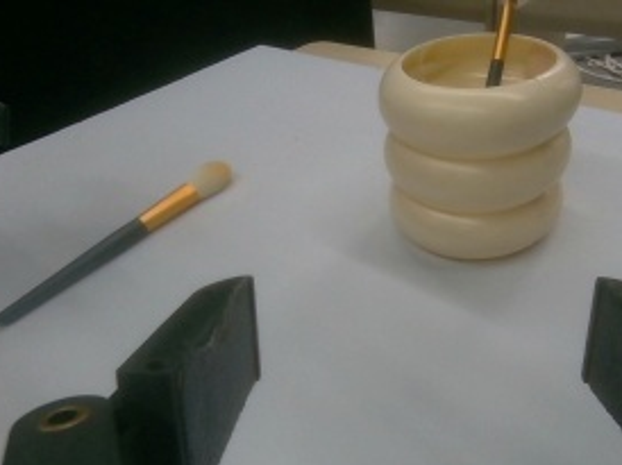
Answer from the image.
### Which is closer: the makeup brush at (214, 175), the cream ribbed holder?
cream ribbed holder

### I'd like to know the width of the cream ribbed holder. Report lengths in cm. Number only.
9.6

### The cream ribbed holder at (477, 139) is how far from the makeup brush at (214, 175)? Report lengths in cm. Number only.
21.8

